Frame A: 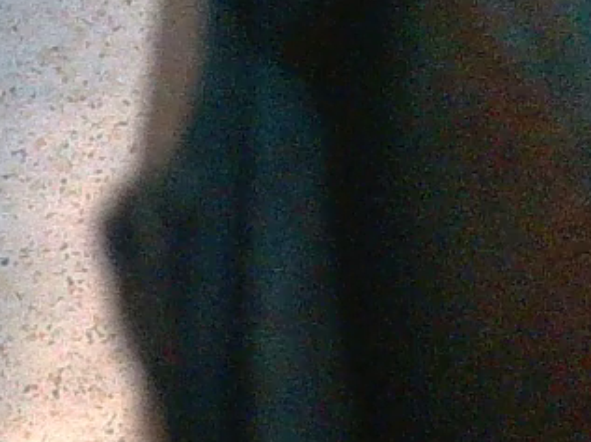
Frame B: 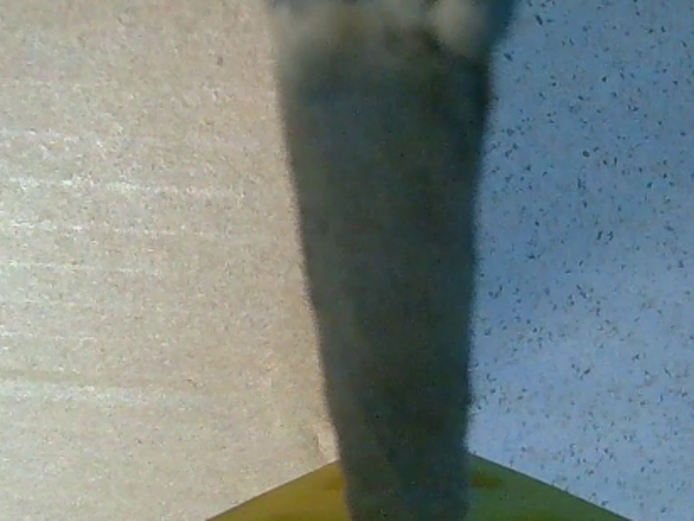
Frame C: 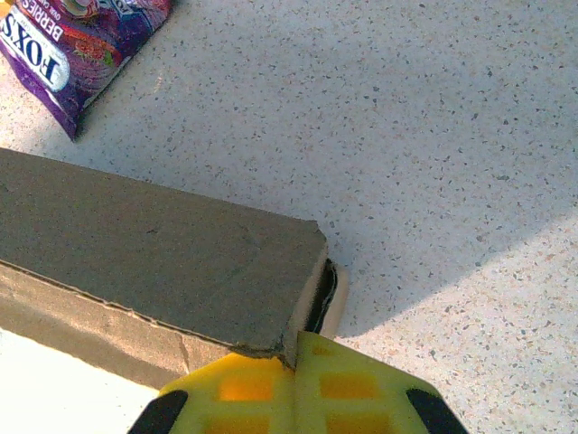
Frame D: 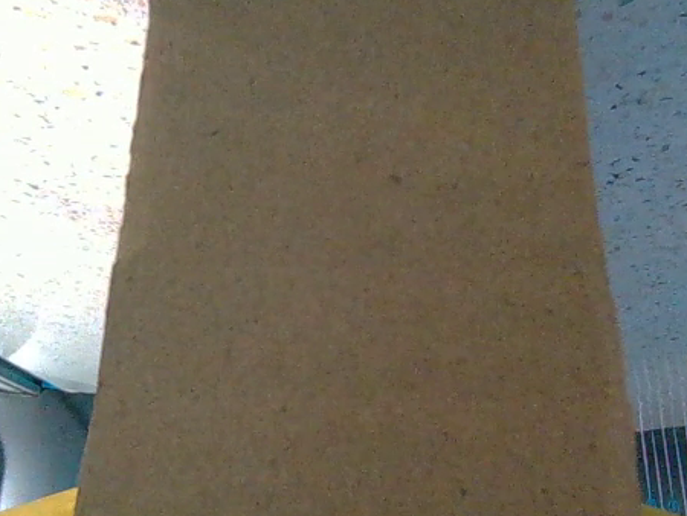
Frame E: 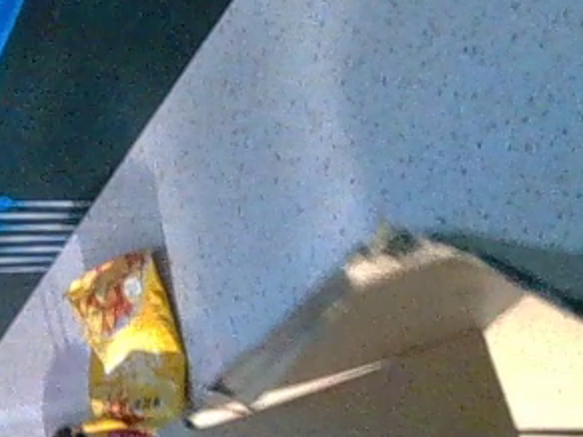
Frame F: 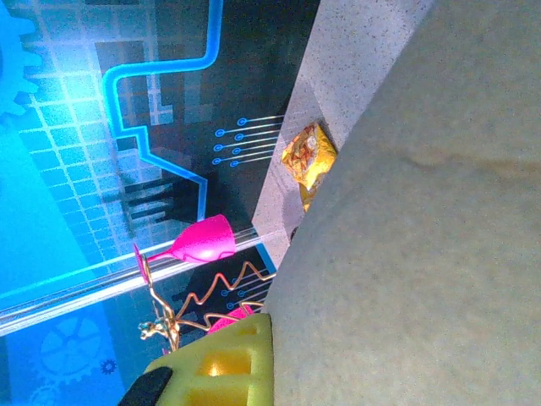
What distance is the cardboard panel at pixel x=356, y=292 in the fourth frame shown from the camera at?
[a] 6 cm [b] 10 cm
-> a
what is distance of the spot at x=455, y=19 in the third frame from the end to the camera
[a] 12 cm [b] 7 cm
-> b
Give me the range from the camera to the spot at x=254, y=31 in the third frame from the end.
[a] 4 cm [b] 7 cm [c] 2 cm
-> b
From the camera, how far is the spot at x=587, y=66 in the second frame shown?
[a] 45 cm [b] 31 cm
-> b
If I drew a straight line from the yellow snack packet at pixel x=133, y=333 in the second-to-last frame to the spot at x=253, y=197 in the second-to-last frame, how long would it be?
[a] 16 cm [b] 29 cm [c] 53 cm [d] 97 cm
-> a
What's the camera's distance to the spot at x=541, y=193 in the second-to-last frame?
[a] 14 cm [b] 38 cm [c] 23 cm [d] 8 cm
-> b
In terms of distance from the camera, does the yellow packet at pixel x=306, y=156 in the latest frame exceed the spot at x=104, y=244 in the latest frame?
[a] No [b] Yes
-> a
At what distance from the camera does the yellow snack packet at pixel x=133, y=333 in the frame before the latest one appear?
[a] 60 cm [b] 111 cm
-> a
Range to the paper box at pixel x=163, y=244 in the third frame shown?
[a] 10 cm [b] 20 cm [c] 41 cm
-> a
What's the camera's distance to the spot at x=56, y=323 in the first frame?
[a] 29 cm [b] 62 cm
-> a
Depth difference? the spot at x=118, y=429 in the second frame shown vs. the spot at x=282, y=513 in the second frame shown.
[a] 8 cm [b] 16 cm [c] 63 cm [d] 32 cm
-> b
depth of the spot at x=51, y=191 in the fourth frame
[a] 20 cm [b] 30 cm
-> a
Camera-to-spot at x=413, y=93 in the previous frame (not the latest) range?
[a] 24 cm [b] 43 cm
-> b
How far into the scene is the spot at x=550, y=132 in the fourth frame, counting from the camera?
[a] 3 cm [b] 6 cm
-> b
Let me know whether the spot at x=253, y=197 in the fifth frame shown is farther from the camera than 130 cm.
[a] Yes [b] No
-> b
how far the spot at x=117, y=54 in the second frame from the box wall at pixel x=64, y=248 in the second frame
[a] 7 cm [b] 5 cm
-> a
